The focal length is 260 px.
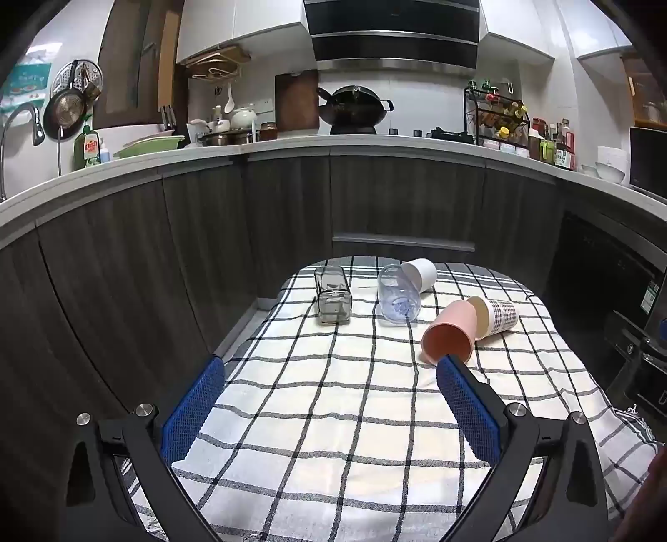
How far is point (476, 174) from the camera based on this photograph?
2.558ft

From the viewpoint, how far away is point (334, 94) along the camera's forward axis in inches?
34.69

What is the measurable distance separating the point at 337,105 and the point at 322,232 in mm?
555

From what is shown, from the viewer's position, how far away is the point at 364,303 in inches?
18.92

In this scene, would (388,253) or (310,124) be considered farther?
(310,124)

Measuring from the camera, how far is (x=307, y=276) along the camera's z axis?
581 millimetres

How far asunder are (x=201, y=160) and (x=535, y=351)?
1010 mm

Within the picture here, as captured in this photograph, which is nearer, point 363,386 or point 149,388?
point 363,386

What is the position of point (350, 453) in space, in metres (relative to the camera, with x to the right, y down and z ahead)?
(0.019, 0.175, 0.221)

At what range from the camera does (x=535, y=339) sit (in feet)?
1.14

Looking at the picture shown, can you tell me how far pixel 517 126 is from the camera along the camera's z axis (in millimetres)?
905

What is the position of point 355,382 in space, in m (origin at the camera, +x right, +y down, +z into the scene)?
(0.030, 0.128, 0.313)

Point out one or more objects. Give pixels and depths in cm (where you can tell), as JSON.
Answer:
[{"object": "pink cup", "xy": [450, 333], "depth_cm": 32.1}, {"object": "grey square glass", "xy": [332, 300]}, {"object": "houndstooth paper cup", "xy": [495, 314], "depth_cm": 33.7}, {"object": "white cup", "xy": [421, 273], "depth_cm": 46.3}, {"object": "clear round cup", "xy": [397, 298]}, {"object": "checked cloth", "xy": [333, 417], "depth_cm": 26.4}]

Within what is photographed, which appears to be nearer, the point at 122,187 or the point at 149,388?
the point at 122,187

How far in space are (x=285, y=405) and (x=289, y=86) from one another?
1592 mm

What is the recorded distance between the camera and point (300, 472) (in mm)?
199

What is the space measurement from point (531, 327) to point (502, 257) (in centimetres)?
65.0

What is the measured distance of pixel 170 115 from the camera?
89.5cm
